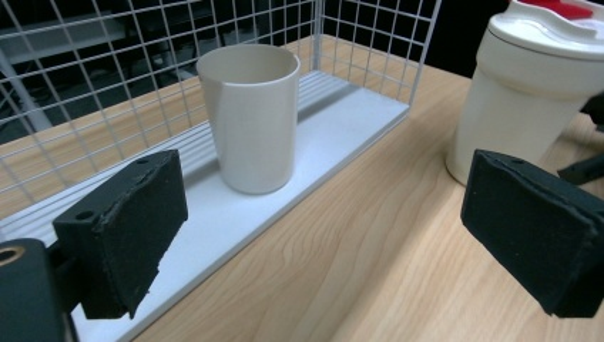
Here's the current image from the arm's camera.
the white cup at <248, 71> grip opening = 0.062 m
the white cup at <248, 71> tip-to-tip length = 0.117 m
